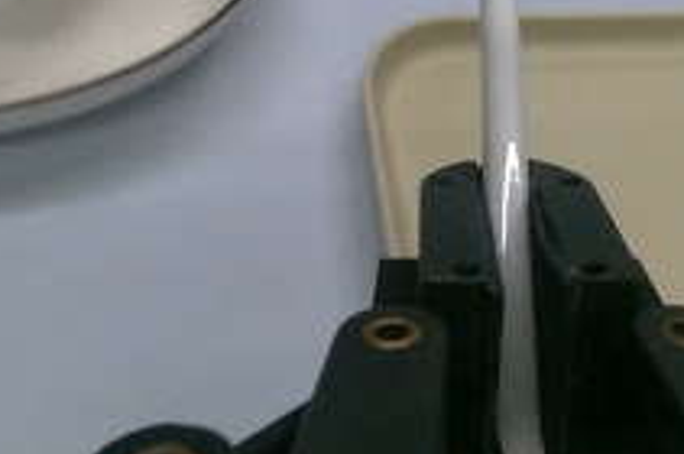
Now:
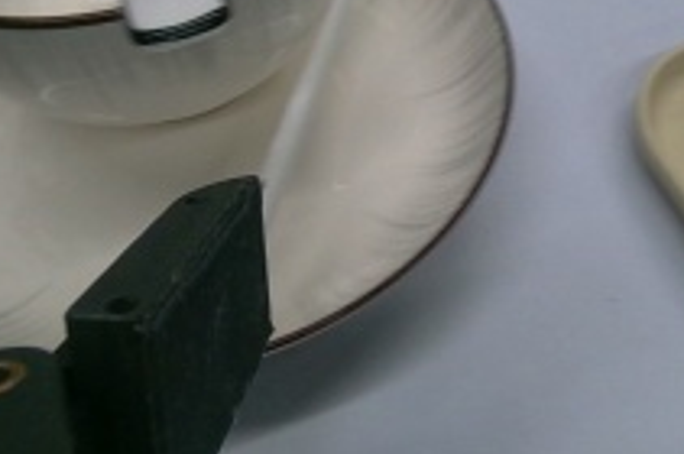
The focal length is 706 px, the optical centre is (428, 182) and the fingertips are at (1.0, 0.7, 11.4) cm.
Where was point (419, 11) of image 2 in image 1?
out of view
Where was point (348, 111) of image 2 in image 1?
[125, 0]
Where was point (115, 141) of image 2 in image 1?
out of view
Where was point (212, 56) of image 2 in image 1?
out of view
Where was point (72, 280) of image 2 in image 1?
out of view
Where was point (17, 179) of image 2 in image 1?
out of view
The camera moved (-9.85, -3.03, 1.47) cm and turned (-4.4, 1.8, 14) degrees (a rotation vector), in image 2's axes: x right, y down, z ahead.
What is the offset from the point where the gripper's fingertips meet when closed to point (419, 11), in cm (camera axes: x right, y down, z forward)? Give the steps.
In image 1: out of view, so can't triangulate
Depth by eye ≈ 22.7 cm
Right of the camera = (x - centre x) · depth / focal length = (419 - 428) · 22.7 / 706 = -0.3 cm
Down from the camera = (y - centre y) · depth / focal length = (11 - 182) · 22.7 / 706 = -5.5 cm
Offset = (right, down, depth) - fingertips = (-0.3, -5.5, 22.7) - (1.0, 0.7, 11.4) = (-1.3, -6.2, 11.3) cm
Would closing now pinch that exact spot? no
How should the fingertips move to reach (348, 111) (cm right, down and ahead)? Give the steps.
In image 1: (125, 0)
Lens distortion: small
Without the rotation = (125, 0) rotated by (4.4, -1.8, -14) degrees = (49, 23)
Shift in x = 49 - 348 = -299 px
Pixels from centre = 49 - 428 = -379 px
Depth = (focal length · move right - pixels from centre · move ahead) / shift = (706 · (-9.85) - (-379) · 1.47) / (-299) = (-6954.1 - (-557.13)) / (-299) = -6396.97 / (-299) = 21.4 cm
Right of the camera = (x - centre x) · depth / focal length = (348 - 428) · 21.4 / 706 = -2.4 cm
Down from the camera = (y - centre y) · depth / focal length = (111 - 182) · 21.4 / 706 = -2.2 cm
Offset = (right, down, depth) - fingertips = (-2.4, -2.2, 21.4) - (1.0, 0.7, 11.4) = (-3.4, -2.9, 10.0) cm
Would closing now pinch that exact spot? no
